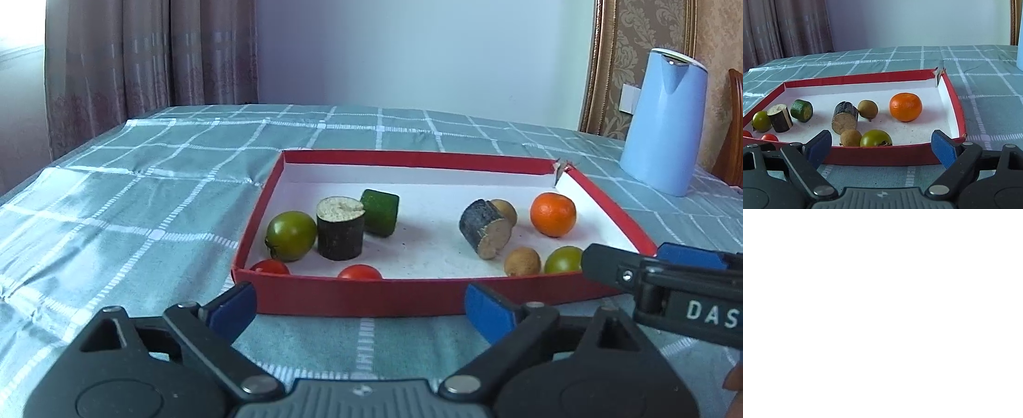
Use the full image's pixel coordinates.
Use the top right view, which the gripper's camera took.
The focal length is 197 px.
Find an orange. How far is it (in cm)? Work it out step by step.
Location: (905, 107)
Edge pixels: (889, 107), (922, 107)
Size in pixels = 922 − 889 = 33 px
True size ≈ 4.5 cm
Depth = focal length × true size / size in pixels = 197 × 4.5 / 33 = 26.9 cm
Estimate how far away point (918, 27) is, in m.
1.11
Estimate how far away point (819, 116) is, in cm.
30.2
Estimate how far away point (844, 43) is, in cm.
140.0
